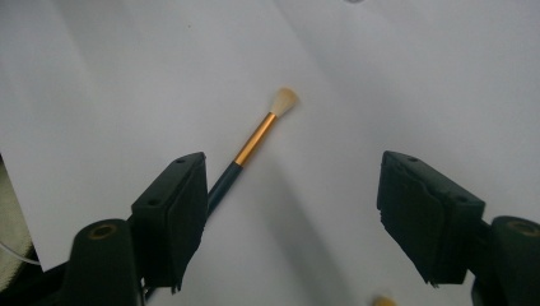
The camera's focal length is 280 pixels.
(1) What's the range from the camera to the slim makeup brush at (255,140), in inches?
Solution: 6.3
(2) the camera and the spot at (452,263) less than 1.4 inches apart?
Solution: no
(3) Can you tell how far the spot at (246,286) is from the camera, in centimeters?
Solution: 15.0
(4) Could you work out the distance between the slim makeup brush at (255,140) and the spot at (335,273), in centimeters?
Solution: 8.5
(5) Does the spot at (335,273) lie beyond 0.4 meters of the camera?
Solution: no
